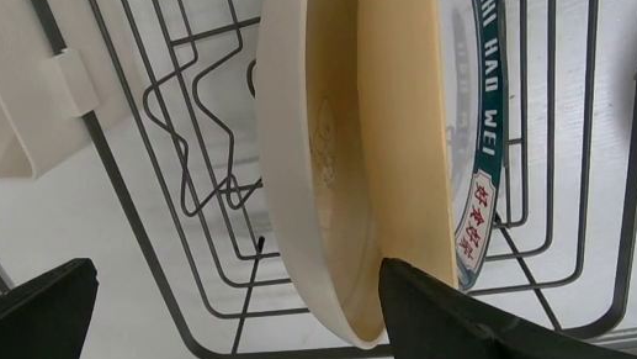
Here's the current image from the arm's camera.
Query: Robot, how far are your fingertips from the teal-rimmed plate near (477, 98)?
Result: around 8.3 in
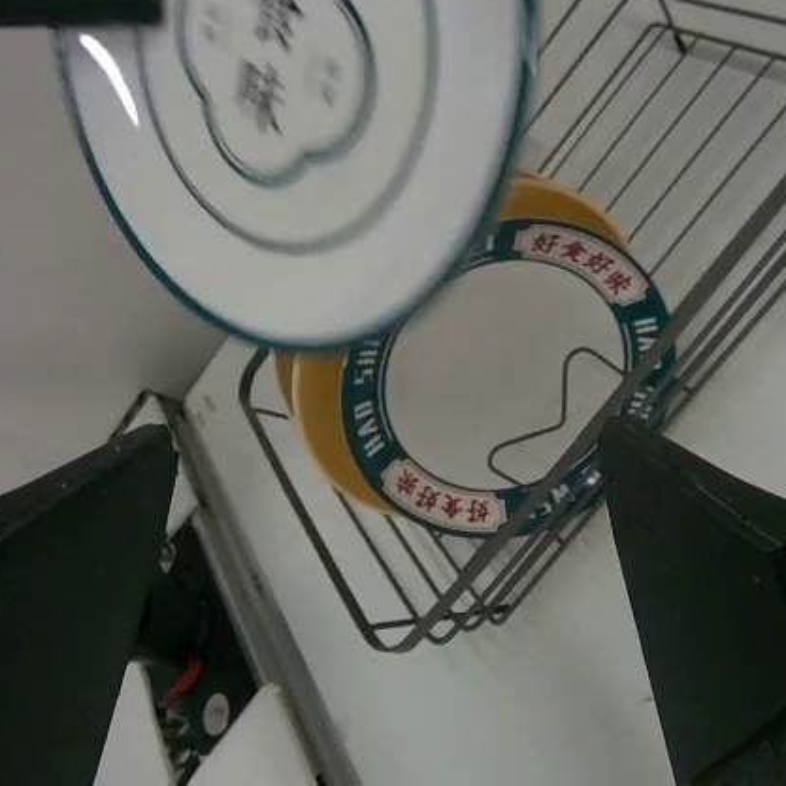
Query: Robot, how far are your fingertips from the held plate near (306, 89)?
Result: around 4.0 in
